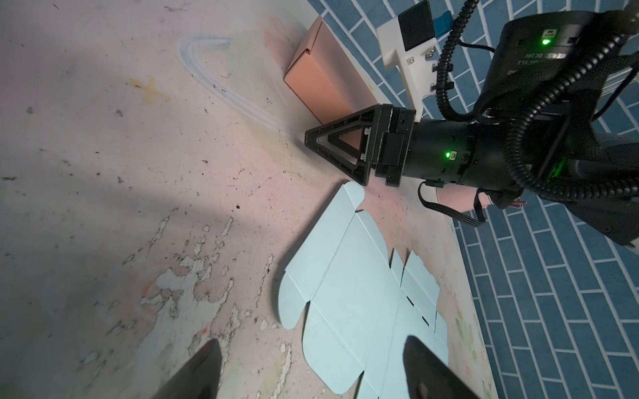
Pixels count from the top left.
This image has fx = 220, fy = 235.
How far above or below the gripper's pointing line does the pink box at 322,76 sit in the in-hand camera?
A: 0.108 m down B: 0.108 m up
B

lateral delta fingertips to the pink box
0.018 m right

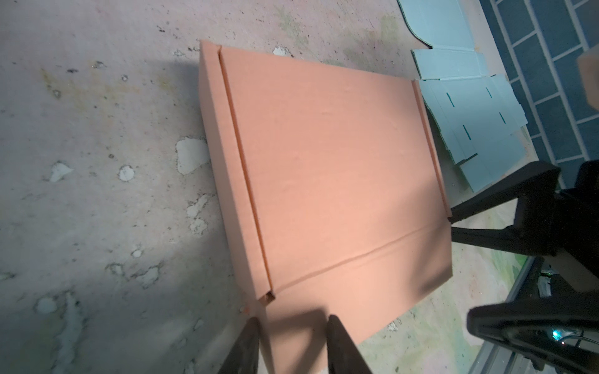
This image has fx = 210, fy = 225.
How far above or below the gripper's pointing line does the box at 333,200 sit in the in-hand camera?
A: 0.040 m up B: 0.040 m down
A

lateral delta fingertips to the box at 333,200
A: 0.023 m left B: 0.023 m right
B

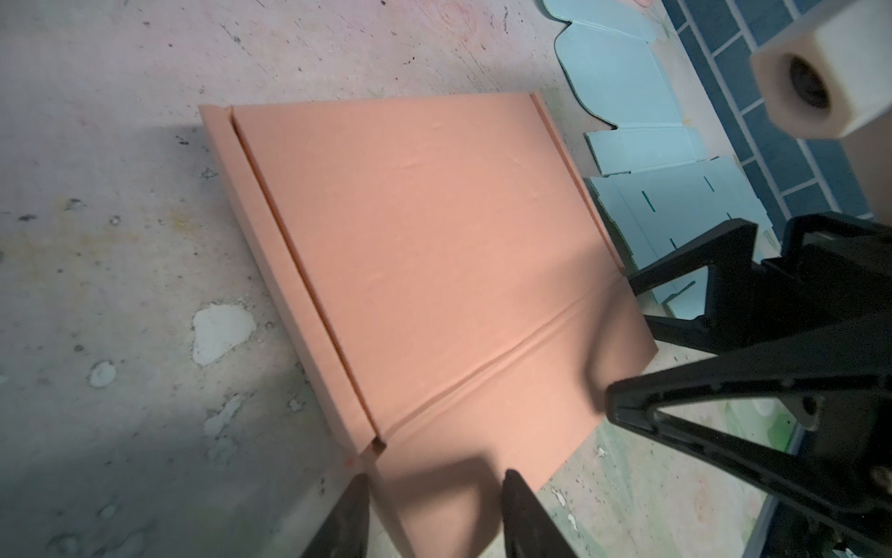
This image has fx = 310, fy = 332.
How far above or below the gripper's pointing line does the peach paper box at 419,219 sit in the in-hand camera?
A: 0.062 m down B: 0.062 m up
B

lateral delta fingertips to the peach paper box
0.004 m left

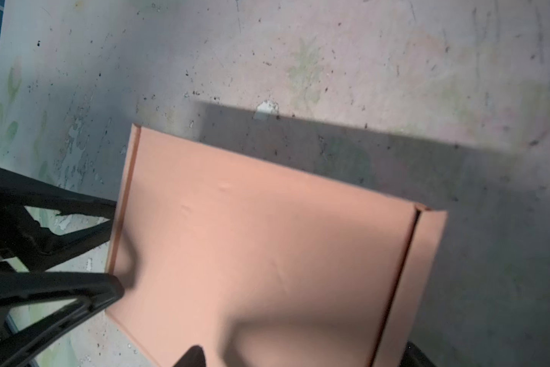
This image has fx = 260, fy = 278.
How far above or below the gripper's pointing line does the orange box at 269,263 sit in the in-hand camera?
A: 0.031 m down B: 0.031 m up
B

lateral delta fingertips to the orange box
0.008 m left

